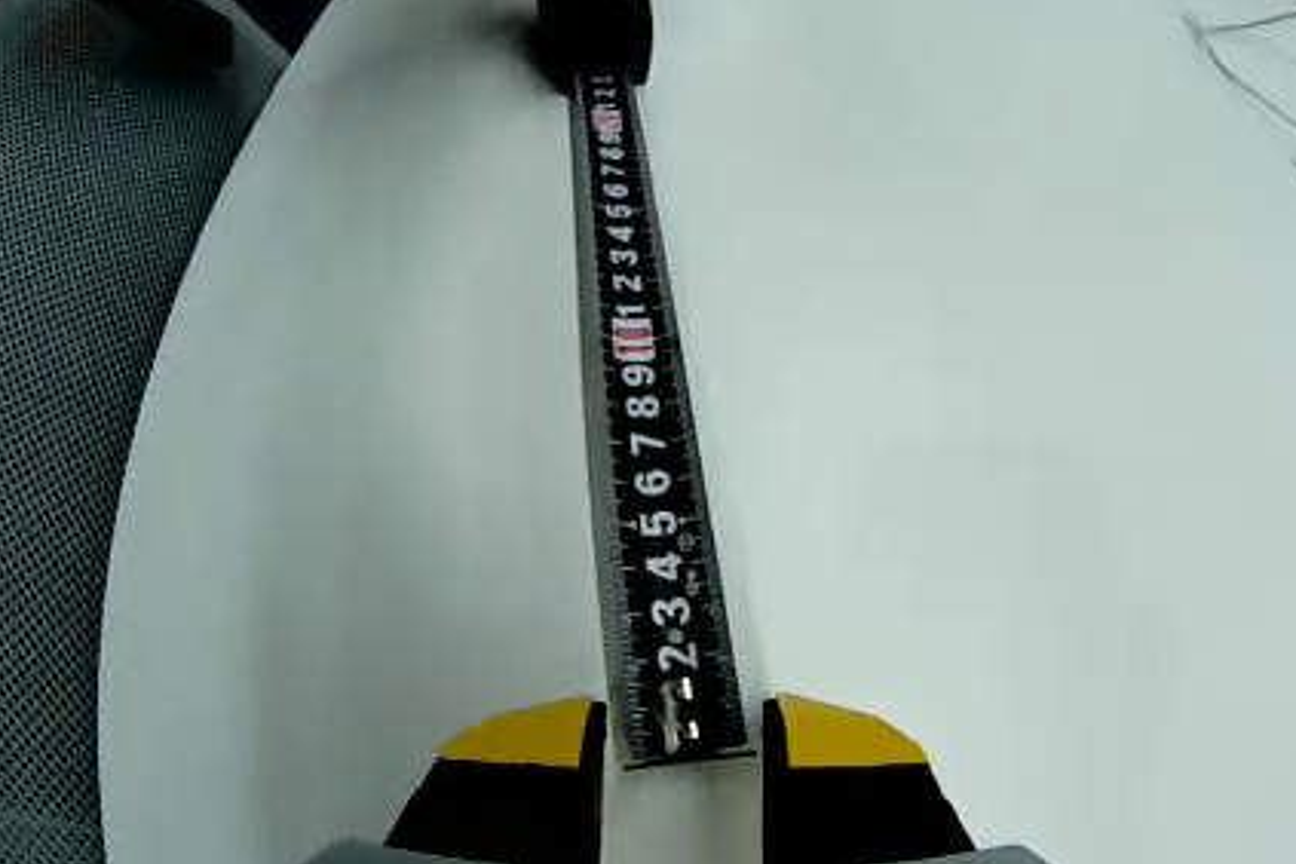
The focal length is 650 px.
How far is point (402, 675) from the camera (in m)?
0.128
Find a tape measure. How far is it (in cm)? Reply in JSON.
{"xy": [672, 672], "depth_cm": 11.8}
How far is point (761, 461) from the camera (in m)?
0.155
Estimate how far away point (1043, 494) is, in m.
0.147
